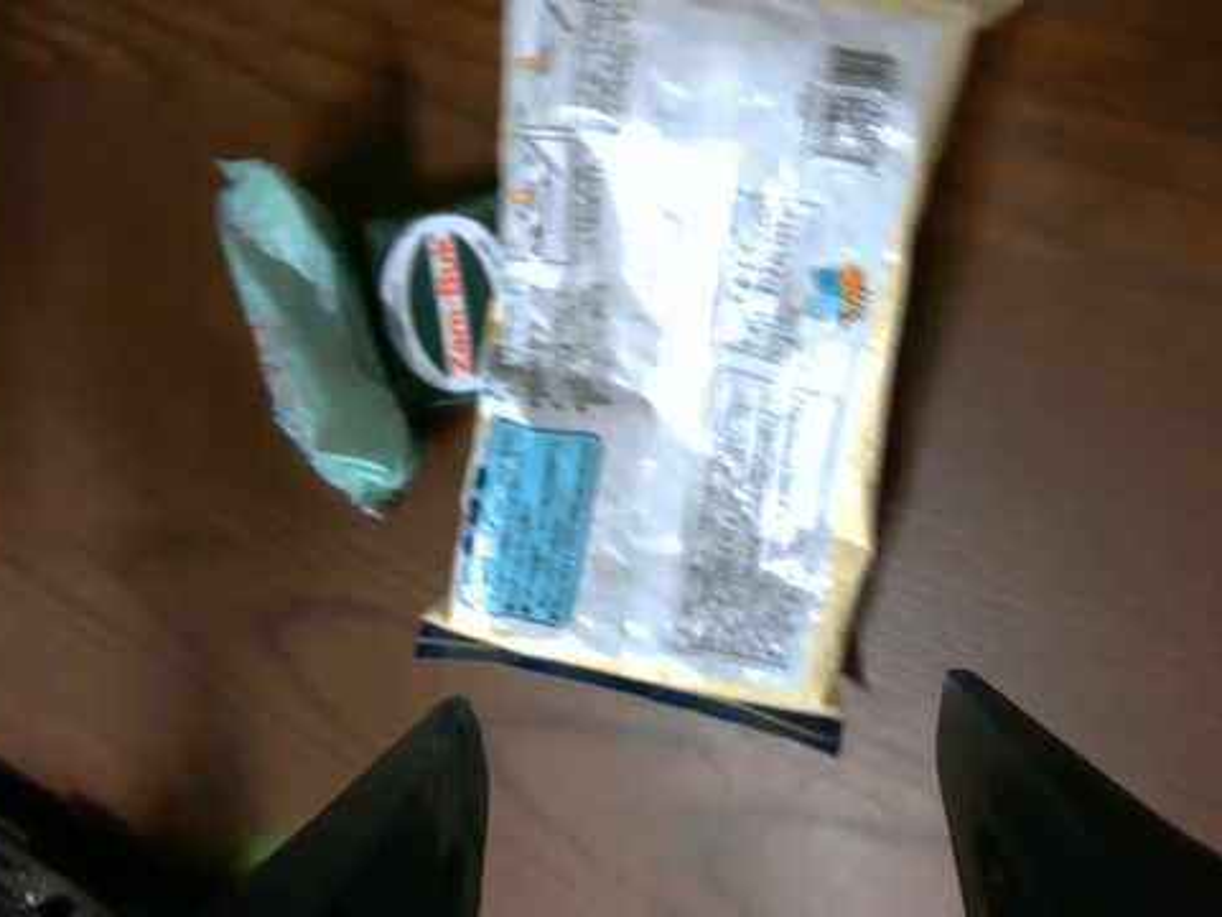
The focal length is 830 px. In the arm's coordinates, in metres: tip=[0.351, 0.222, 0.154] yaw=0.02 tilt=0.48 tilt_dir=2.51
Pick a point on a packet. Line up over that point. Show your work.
Packet: pixel (724, 123)
Spot straight below the gripper: (901, 501)
Gap right in the picture: about -0.036 m
Gap up in the picture: about 0.097 m
Picture right, in the arm's axes = (cos(yaw), sin(yaw)) = (cos(0.02), sin(0.02)) = (1.000, 0.020)
Picture up, in the arm's axes = (-sin(yaw), cos(yaw)) = (-0.020, 1.000)
Move = gap right * picture right + gap up * picture up = -0.036 * (1.000, 0.020) + 0.097 * (-0.020, 1.000) = (-0.038, 0.096) m
Goal = tip + move = (0.351, 0.222) + (-0.038, 0.096) = (0.313, 0.318) m
Distance to move = sqrt((-0.038)^2 + 0.096^2) = 0.103 m
Already lined up (within 0.02 m)? 0.103 >= 0.02, so no
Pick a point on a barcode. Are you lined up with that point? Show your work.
Barcode: pixel (859, 72)
Spot straight below the gripper: (901, 501)
Gap right in the picture: about -0.006 m
Gap up in the picture: about 0.106 m
Picture right, in the arm's axes = (cos(yaw), sin(yaw)) = (cos(0.02), sin(0.02)) = (1.000, 0.020)
Picture up, in the arm's axes = (-sin(yaw), cos(yaw)) = (-0.020, 1.000)
Move = gap right * picture right + gap up * picture up = -0.006 * (1.000, 0.020) + 0.106 * (-0.020, 1.000) = (-0.008, 0.106) m
Goal = tip + move = (0.351, 0.222) + (-0.008, 0.106) = (0.343, 0.328) m
Distance to move = sqrt((-0.008)^2 + 0.106^2) = 0.106 m
Lined up (within 0.02 m)? 0.106 >= 0.02, so no
